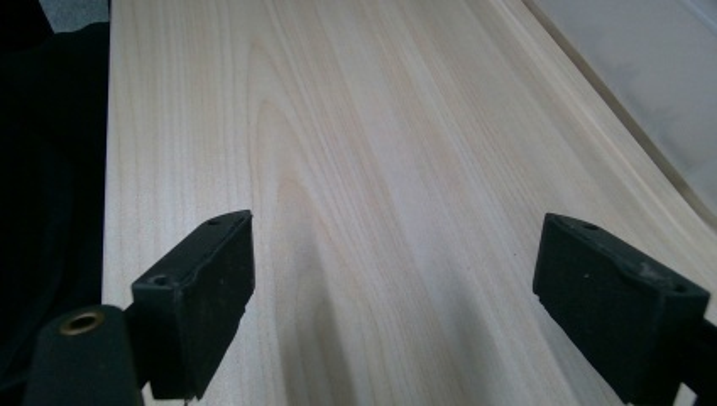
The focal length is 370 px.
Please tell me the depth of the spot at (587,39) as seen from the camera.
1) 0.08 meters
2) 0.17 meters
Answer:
2) 0.17 meters
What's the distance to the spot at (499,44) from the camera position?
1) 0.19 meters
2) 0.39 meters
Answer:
1) 0.19 meters
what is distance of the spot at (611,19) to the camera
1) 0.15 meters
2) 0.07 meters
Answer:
1) 0.15 meters
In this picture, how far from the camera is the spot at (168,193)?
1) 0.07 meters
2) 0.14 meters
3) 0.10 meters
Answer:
2) 0.14 meters
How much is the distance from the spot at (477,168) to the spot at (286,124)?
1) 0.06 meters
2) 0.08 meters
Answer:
2) 0.08 meters
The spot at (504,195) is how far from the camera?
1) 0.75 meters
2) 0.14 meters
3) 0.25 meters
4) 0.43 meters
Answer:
2) 0.14 meters
